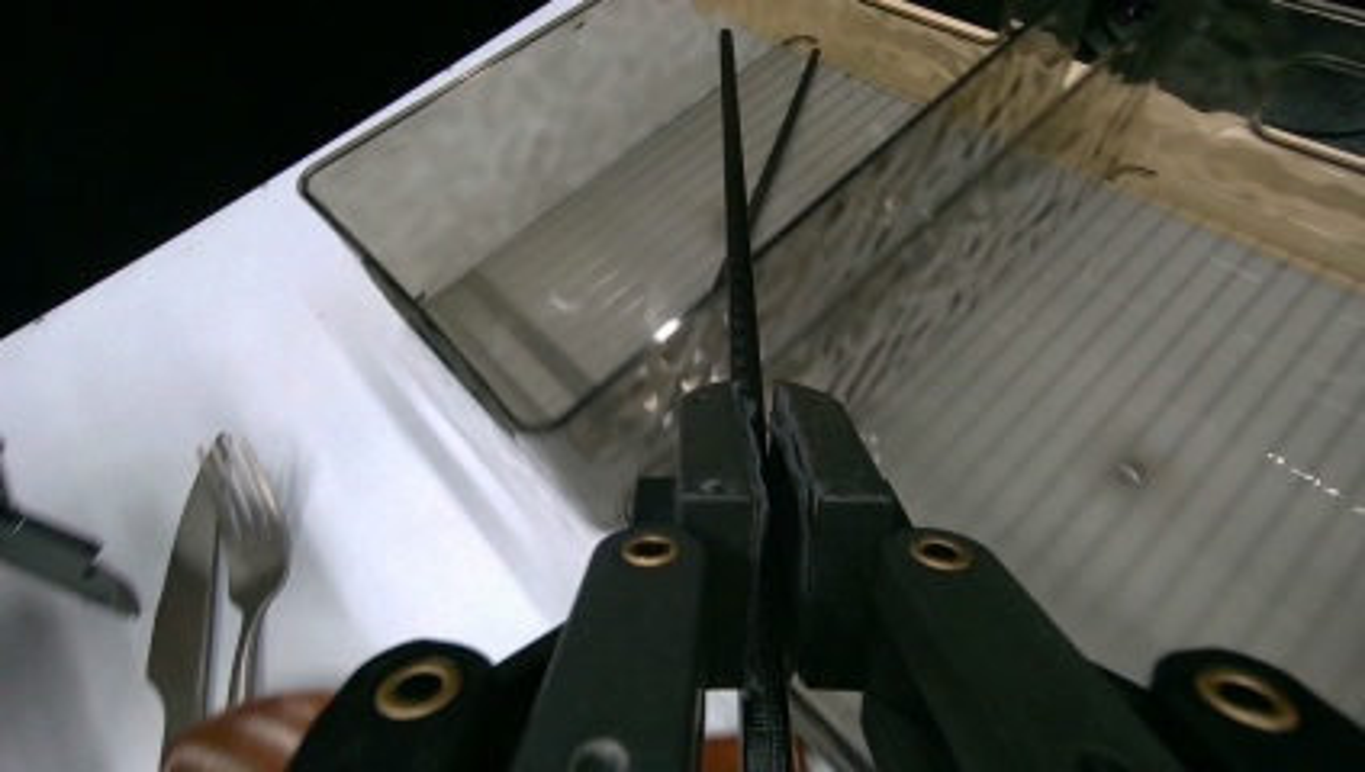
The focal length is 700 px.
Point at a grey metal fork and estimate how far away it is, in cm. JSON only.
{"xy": [252, 529], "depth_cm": 25.9}
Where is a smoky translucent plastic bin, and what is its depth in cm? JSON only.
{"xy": [1060, 236], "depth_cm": 27.3}
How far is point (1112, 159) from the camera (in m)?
0.280
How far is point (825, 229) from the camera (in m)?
0.211
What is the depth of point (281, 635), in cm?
24.1
